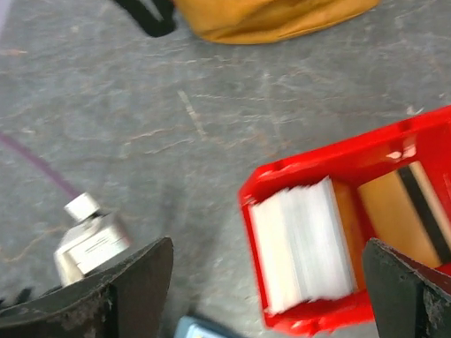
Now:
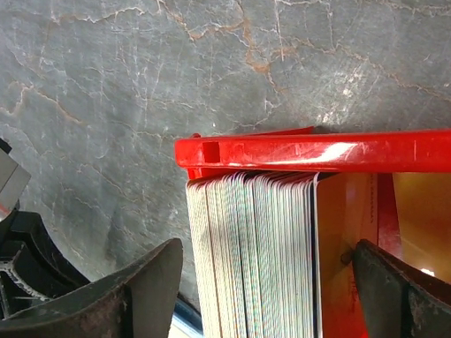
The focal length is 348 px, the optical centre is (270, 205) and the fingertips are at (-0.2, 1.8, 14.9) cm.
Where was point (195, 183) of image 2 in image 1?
[257, 203]
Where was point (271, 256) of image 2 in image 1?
[312, 230]
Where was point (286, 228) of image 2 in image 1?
[317, 210]
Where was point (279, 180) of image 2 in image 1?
[307, 185]
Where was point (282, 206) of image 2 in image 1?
[312, 198]
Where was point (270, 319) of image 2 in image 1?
[316, 270]
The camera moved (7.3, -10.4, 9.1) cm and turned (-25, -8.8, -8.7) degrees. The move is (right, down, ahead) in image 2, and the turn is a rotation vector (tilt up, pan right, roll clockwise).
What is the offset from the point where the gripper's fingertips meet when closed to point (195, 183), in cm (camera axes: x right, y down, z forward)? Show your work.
Match in image 1: (257, 203)
Lens distortion: small
Corrected for the turn = (257, 203) rotated by (25, 8.8, 8.7) degrees = (326, 42)
Disparity in y = 42 - 183 = -141 px
Pixels from centre = 42 - 205 = -163 px
Depth = (focal length × move down - pixels from centre × move ahead) / disparity = (348 × (-10.4) - (-163) × 9.1) / (-141) = (-3619.2 - (-1483.3)) / (-141) = -2135.9 / (-141) = 15.1 cm
Right of the camera = (x - centre x) × depth / focal length = (195 - 270) × 15.1 / 348 = -3.3 cm
Down from the camera = (y - centre y) × depth / focal length = (183 - 205) × 15.1 / 348 = -1.0 cm
From the fingertips = (right, down, depth) - fingertips = (-3.3, -1.0, 15.1) - (-0.2, 1.8, 14.9) = (-3.1, -2.8, 0.2) cm
Between the fingers? no
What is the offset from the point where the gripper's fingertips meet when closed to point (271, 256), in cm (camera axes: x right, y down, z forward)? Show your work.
Match in image 1: (312, 230)
Lens distortion: small
Corrected for the turn = (312, 230) rotated by (25, 8.8, 8.7) degrees = (381, 82)
Disparity in y = 82 - 256 = -174 px
Pixels from centre = 82 - 205 = -123 px
Depth = (focal length × move down - pixels from centre × move ahead) / disparity = (348 × (-10.4) - (-123) × 9.1) / (-174) = (-3619.2 - (-1119.3)) / (-174) = -2499.9 / (-174) = 14.4 cm
Right of the camera = (x - centre x) × depth / focal length = (271 - 270) × 14.4 / 348 = 0.0 cm
Down from the camera = (y - centre y) × depth / focal length = (256 - 205) × 14.4 / 348 = 2.1 cm
From the fingertips = (right, down, depth) - fingertips = (0.0, 2.1, 14.4) - (-0.2, 1.8, 14.9) = (0.2, 0.3, -0.5) cm
Between the fingers? yes
